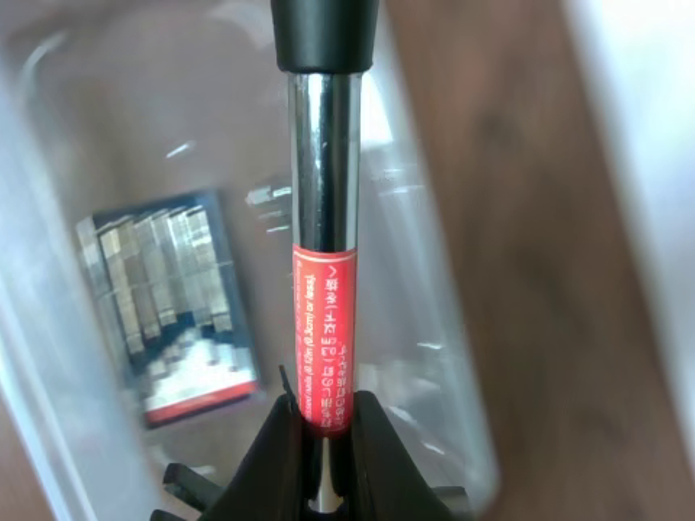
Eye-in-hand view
### Estimate how far point 120,430 lies from point 372,452 in the physical scene. Roughly is fine.
roughly 264 mm

### Estimate how far point 611,353 lies from point 35,77 in the physical scene. Roughly is fine.
roughly 451 mm

### Estimate how far point 493,49 lies from point 630,398 in the physical scene. Roughly is fine.
roughly 300 mm

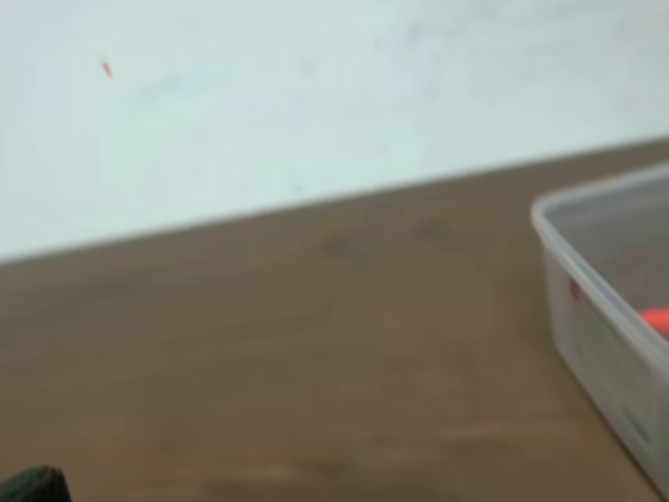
### Estimate how far point 89,389 lies from point 315,273 in the physical scene. Roughly is fine.
roughly 192 mm

### Estimate how far point 244,205 lies from point 518,117 in the physical scene. Roughly is fine.
roughly 282 mm

### Estimate how far point 225,347 lies from point 12,39 in the physical scene. Roughly is fine.
roughly 340 mm

